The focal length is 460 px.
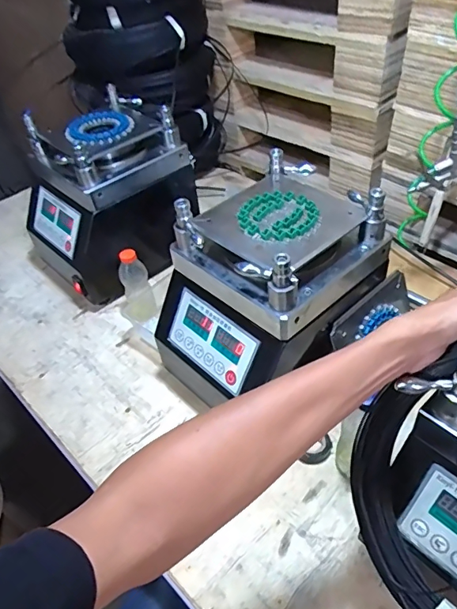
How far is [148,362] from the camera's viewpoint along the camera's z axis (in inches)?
31.71

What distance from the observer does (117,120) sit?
881 mm

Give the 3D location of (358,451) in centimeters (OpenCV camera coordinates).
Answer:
(12.8, 14.5, 43.3)

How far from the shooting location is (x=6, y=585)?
224 millimetres

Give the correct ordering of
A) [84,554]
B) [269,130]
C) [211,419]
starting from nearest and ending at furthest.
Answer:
[84,554]
[211,419]
[269,130]

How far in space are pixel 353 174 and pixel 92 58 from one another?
67.2 cm

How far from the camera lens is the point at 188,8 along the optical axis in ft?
3.559

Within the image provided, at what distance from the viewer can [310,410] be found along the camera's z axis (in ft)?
1.106

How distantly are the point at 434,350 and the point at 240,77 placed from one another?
111.9cm

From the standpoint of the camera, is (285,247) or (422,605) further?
(285,247)

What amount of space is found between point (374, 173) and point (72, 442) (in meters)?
0.859

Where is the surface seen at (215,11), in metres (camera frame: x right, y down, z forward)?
(-0.028, -0.699, 1.167)

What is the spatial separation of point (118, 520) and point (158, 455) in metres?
0.047

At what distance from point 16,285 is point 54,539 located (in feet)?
2.822

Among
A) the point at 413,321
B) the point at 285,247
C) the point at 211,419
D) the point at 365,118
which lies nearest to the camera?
the point at 211,419

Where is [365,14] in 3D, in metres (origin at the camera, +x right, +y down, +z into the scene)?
(0.263, -0.548, 0.909)

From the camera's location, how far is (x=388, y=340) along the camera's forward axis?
0.360 m

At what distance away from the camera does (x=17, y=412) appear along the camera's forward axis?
1.778 m

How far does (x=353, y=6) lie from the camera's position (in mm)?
924

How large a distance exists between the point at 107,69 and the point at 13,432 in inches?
51.90

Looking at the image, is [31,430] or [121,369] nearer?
[121,369]

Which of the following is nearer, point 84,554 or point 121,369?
point 84,554

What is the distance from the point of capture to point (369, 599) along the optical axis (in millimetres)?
498
